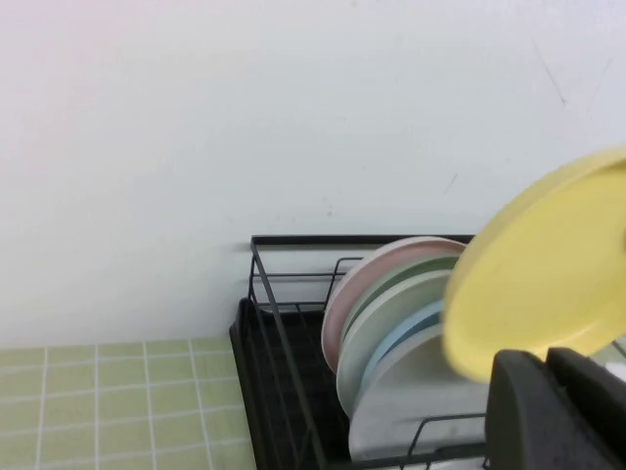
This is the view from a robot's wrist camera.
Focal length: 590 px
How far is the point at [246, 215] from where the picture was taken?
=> The depth is 26.5 inches.
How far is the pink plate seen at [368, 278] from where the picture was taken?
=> The depth is 22.1 inches.
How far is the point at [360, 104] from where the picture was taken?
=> The depth is 25.3 inches.
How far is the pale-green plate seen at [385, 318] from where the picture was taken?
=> The depth is 20.2 inches.
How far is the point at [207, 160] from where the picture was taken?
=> The depth is 24.6 inches.
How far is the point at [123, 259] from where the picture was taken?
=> The depth is 25.7 inches.
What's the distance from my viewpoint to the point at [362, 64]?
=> It's about 24.4 inches away.
